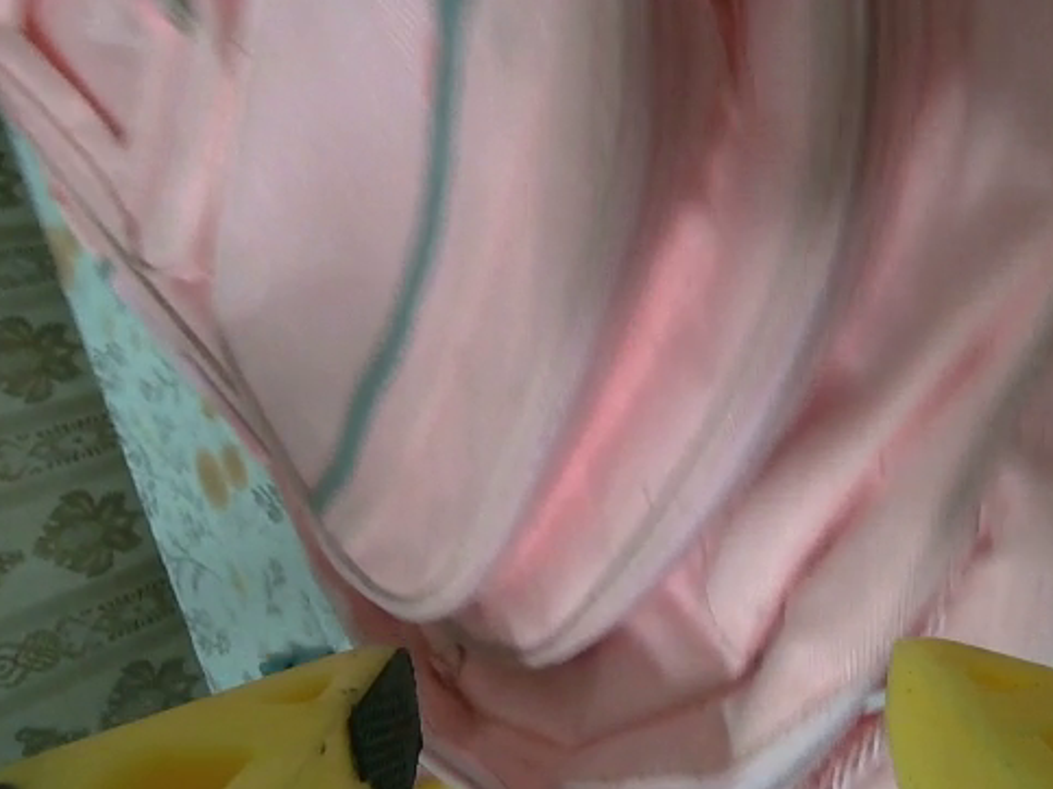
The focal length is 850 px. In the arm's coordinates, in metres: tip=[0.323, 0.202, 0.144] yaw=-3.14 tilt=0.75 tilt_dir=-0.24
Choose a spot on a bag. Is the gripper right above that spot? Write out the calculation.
Bag: pixel (790, 391)
Going straight down, the gripper lands at: (895, 499)
Error right in the image ≈ -0.021 m
Error up in the image ≈ 0.014 m
Image right, in the arm's axes = (cos(yaw), sin(yaw)) = (cos(-3.14), sin(-3.14)) = (-1.000, -0.002)
Image up, in the arm's axes = (-sin(yaw), cos(yaw)) = (0.002, -1.000)
Move = error right * image right + error up * image up = -0.021 * (-1.000, -0.002) + 0.014 * (0.002, -1.000) = (0.021, -0.014) m
New position = tip + move = (0.323, 0.202) + (0.021, -0.014) = (0.344, 0.188) m
Distance to move = sqrt(0.021^2 + (-0.014)^2) = 0.025 m
Lined up (within 0.02 m)? 0.025 >= 0.02, so no
